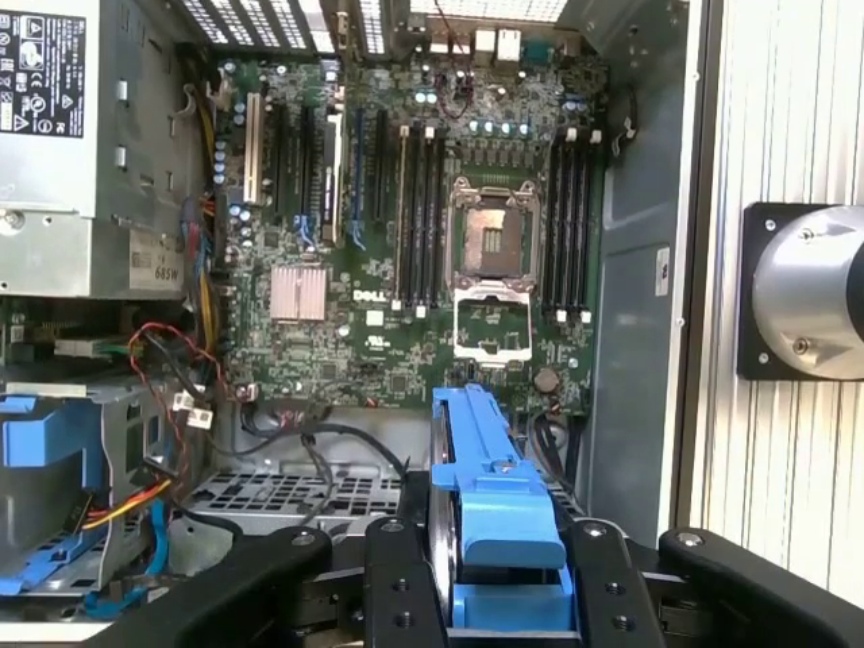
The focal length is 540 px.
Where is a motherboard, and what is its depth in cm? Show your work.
Pixel: (409, 205)
Edges: (226, 224), (598, 236)
Size in the image = sqrt((598 - 226)^2 + (236 - 224)^2) = 372 px
Physical size ≈ 31.1 cm
Distance = focal length * physical size / size in the image = 540 * 31.1 / 372 = 45.1 cm
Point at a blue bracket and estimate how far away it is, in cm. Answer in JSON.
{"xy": [43, 432], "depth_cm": 30.7}
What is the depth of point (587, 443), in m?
0.465
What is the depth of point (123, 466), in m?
0.333
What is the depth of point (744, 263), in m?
0.487
